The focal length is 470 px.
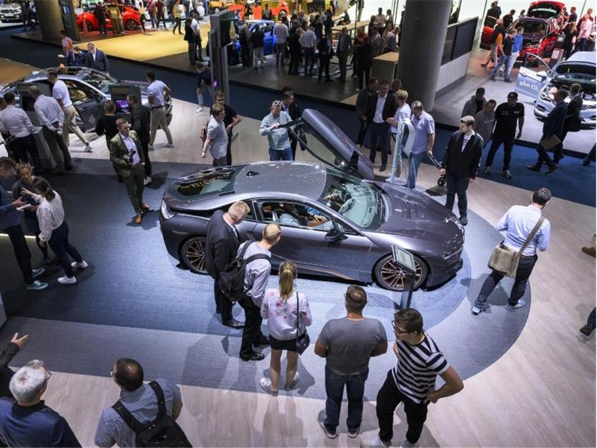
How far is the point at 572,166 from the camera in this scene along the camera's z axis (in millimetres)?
9495

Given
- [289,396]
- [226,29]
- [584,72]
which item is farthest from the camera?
[584,72]

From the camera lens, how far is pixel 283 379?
467cm

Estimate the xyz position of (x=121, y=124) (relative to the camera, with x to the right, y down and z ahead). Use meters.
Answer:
(-2.48, -1.39, 6.52)

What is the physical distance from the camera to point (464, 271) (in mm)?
6247

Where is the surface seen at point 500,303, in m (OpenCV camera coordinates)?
(2.49, 0.98, 5.74)

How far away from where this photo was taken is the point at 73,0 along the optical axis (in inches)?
904

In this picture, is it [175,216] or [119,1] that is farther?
[119,1]

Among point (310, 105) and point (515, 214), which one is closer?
point (515, 214)

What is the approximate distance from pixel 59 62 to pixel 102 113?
8.50 meters

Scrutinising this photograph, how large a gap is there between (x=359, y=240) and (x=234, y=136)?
18.4 feet

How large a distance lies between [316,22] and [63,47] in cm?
783

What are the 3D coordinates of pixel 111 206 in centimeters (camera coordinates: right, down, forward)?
(-307, -29, 762)

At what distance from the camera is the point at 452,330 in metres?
5.34

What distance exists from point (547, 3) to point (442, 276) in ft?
53.1

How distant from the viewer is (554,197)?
8.29 metres

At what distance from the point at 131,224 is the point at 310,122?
3.15m

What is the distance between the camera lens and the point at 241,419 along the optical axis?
432 centimetres

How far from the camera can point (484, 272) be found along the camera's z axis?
246 inches

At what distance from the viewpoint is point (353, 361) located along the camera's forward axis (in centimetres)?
357

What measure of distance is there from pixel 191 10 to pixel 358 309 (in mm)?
22914

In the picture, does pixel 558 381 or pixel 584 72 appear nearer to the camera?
pixel 558 381

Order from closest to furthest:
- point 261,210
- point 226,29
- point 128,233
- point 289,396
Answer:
point 289,396 → point 261,210 → point 128,233 → point 226,29
